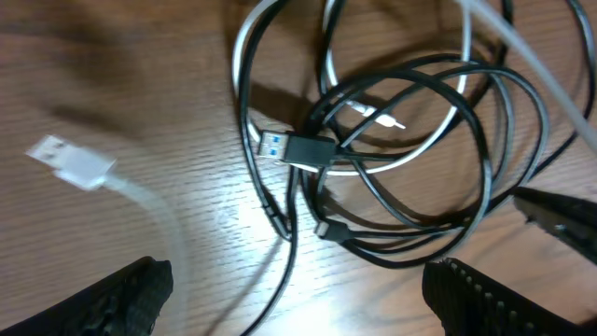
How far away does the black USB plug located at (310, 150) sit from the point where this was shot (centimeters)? 14.5 cm
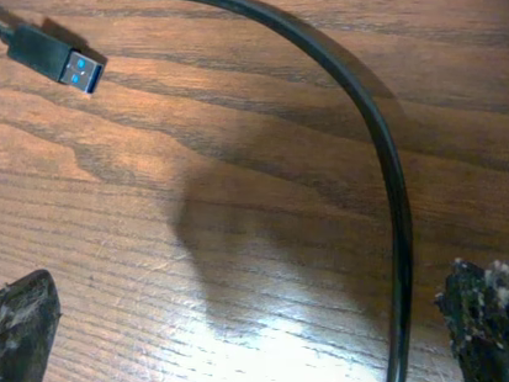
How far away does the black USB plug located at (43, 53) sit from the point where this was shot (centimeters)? 15.6 cm
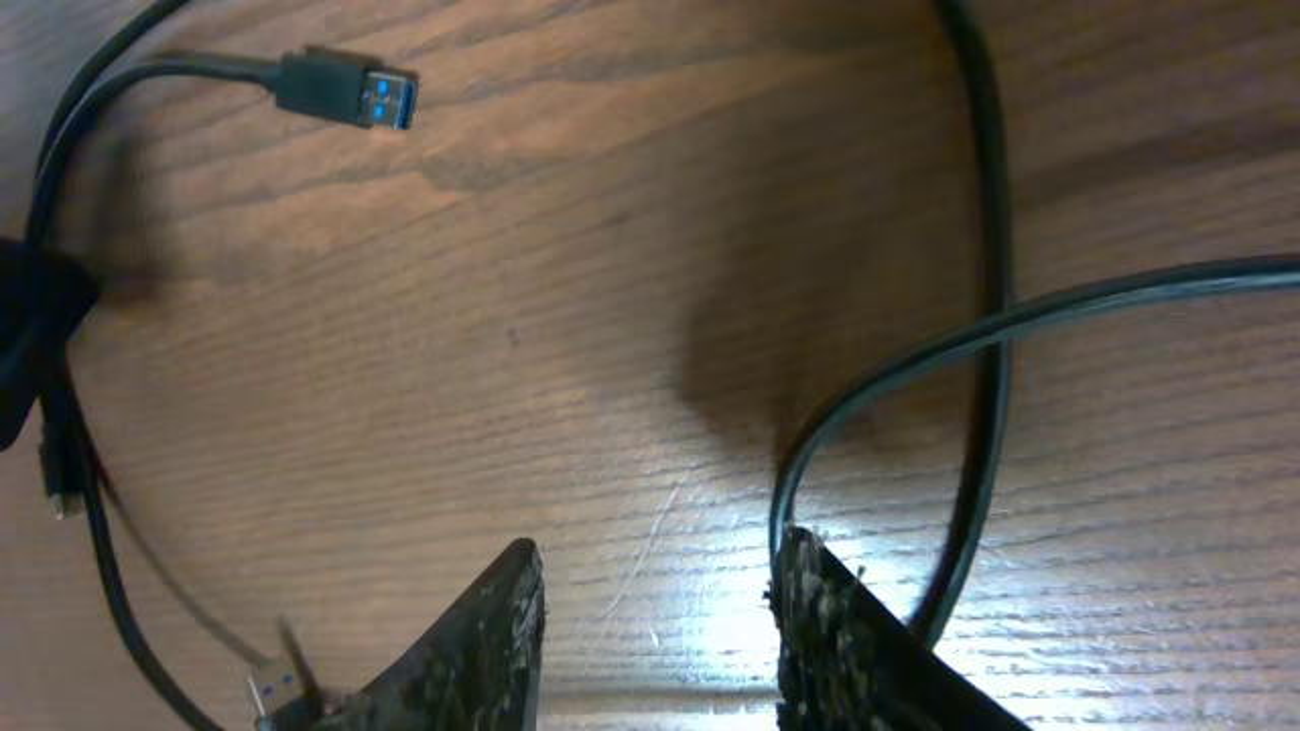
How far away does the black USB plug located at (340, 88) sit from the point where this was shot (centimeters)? 16.7 cm
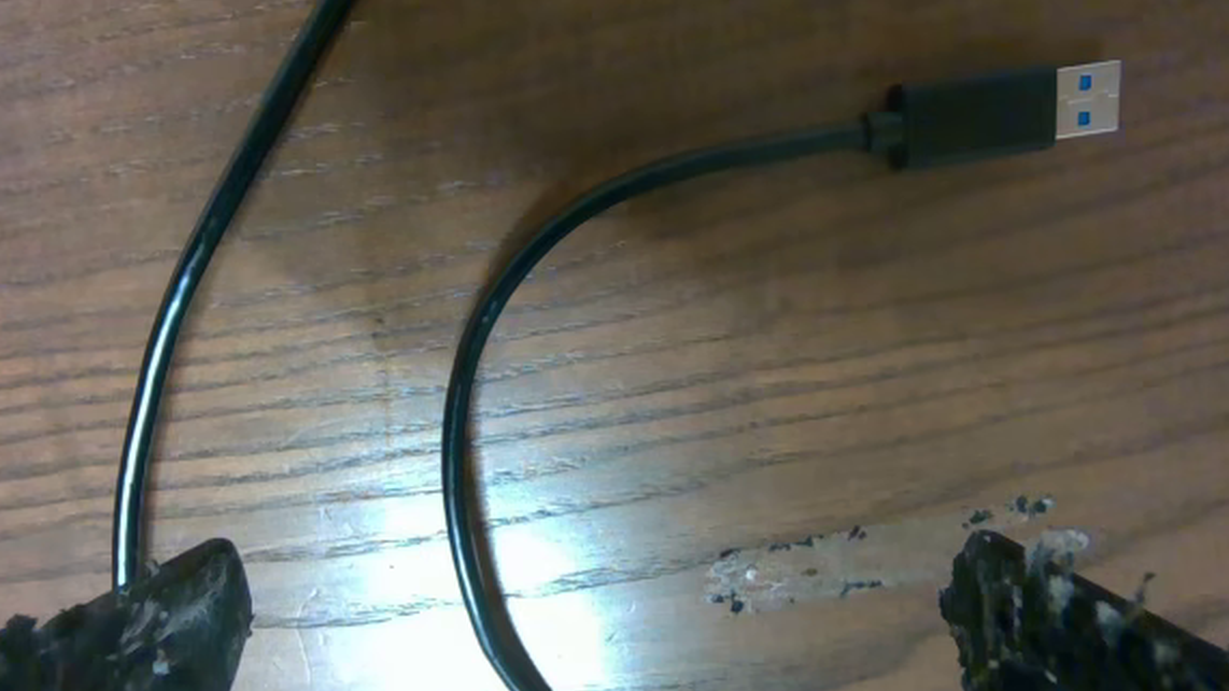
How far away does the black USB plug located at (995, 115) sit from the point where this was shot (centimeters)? 12.3 cm
